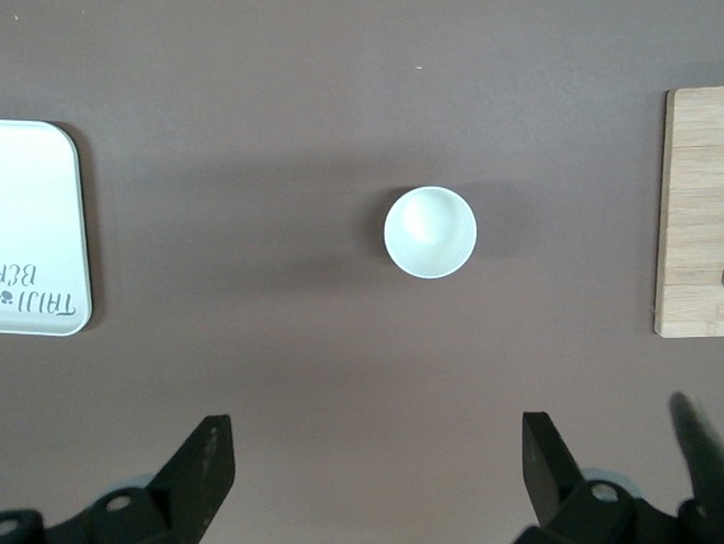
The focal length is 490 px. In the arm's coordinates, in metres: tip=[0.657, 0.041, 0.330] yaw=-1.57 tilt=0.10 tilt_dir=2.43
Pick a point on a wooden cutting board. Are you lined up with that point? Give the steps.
Wooden cutting board: at (715, 125)
Where the gripper would land: (415, 241)
Gap right in the image ≈ 0.273 m
Gap up in the image ≈ 0.105 m
Image right, in the arm's axes = (cos(yaw), sin(yaw)) = (cos(-1.57), sin(-1.57)) = (0.001, -1.000)
Image up, in the arm's axes = (-sin(yaw), cos(yaw)) = (1.000, 0.001)
Move = gap right × image right + gap up × image up = 0.273 × (0.001, -1.000) + 0.105 × (1.000, 0.001) = (0.105, -0.273) m
Goal = tip + move = (0.657, 0.041) + (0.105, -0.273) = (0.762, -0.232) m
Distance to move = √(0.105² + (-0.273)²) = 0.292 m
Lined up (within 0.02 m)? 0.292 ≥ 0.02, so no
